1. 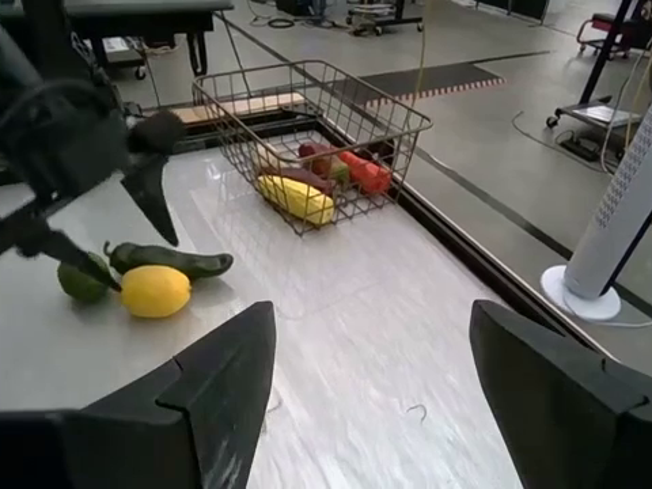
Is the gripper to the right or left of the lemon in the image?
right

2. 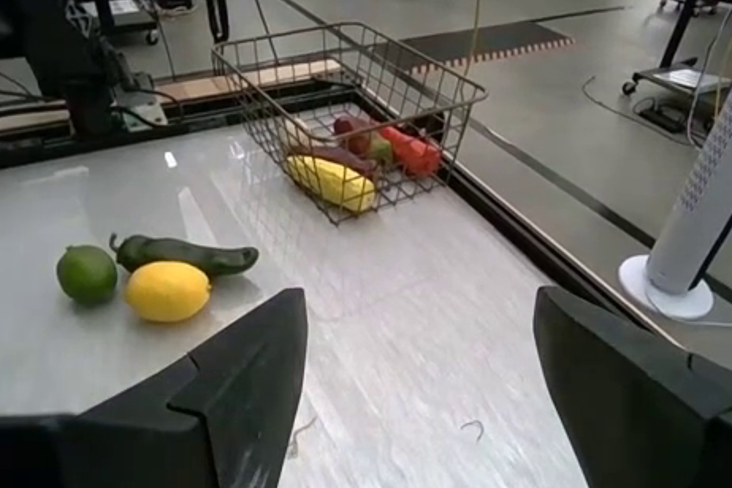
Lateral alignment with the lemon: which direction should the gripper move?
left

